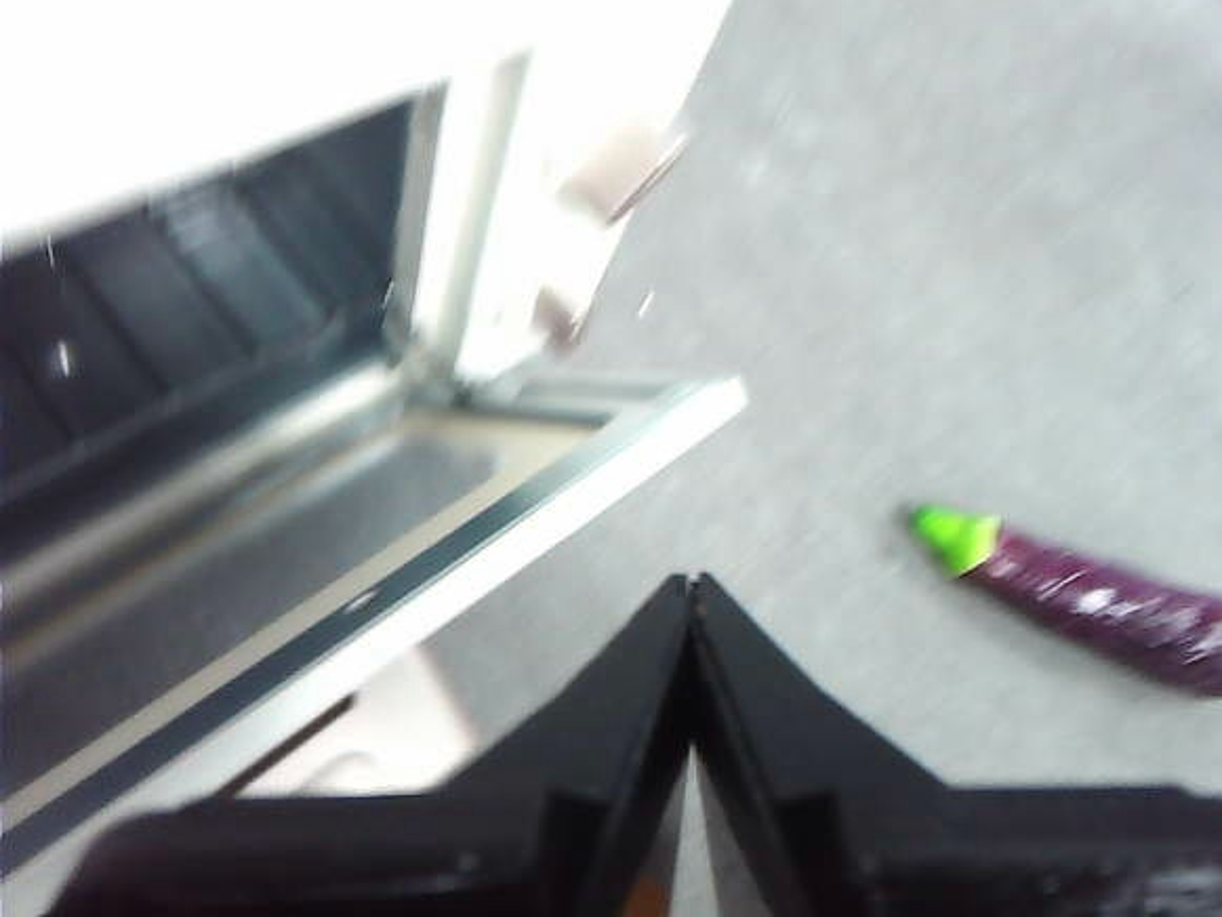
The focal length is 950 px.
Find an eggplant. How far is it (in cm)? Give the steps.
Position in the image: (1199, 642)
Edges: (1076, 641), (1104, 562)
Span in pixels = √((1104 - 1076)² + (641 - 562)²) = 84 px
True span ≈ 3.6 cm
Distance from the camera = focal length · true span / span in pixels = 950 · 3.6 / 84 = 40.7 cm
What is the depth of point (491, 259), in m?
0.264
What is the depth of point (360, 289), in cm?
31.0
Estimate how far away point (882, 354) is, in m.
0.451
